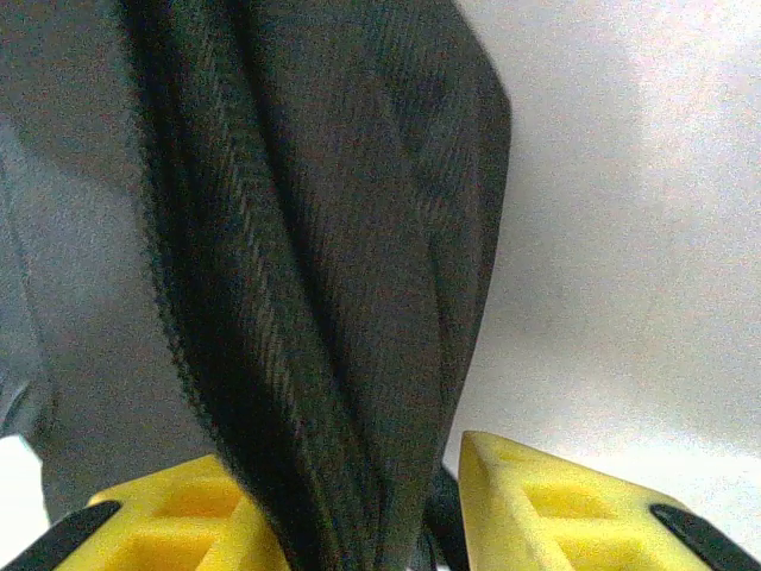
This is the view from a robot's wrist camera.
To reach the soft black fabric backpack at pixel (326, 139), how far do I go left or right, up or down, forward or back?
Left 0.4 inches; up 2.4 inches; forward 0.3 inches
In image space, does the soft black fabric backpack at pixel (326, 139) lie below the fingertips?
No
